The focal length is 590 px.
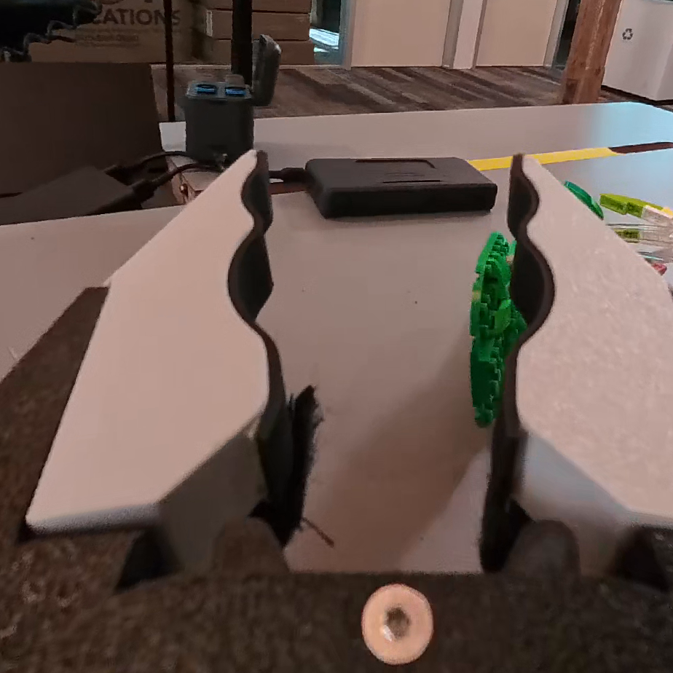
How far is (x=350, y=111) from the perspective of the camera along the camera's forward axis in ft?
10.162

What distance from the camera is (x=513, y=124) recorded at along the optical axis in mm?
607

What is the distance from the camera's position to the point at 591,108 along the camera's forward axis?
0.716 metres

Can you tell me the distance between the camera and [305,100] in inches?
125.65

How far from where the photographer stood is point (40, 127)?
41.5 centimetres

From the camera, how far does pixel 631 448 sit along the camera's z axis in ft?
0.229

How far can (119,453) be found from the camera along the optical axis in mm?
74

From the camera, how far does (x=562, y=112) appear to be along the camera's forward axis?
676 mm

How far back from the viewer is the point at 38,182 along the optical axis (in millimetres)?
419
